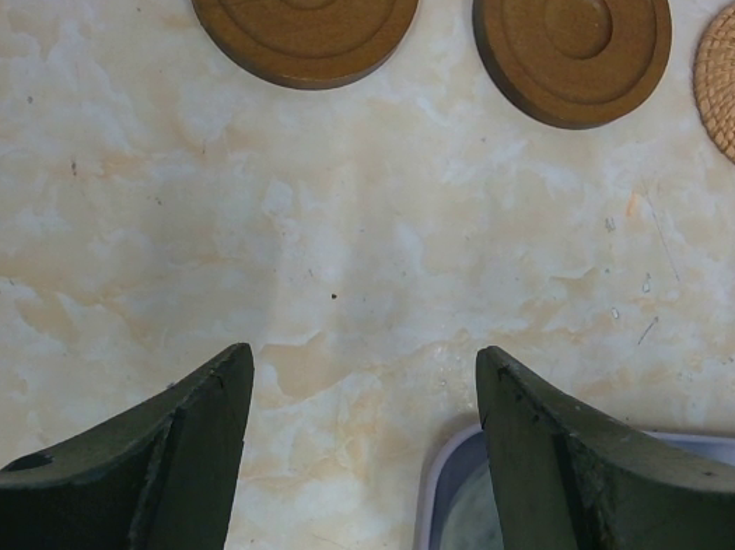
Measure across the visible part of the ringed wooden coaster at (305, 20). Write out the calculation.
True size ~ 9.8 cm
Opposite edges: (200, 21), (410, 21)
Size in pixels = 410 - 200 = 210 px
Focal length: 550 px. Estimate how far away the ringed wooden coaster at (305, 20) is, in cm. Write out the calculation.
Depth = focal length * true size / size in pixels = 550 * 9.8 / 210 = 25.7 cm
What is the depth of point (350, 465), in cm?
25.8
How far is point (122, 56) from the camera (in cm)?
24.4
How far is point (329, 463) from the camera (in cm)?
25.6
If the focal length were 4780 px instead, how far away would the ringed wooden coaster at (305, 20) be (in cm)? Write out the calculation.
Depth = focal length * true size / size in pixels = 4780 * 9.8 / 210 = 223.1 cm
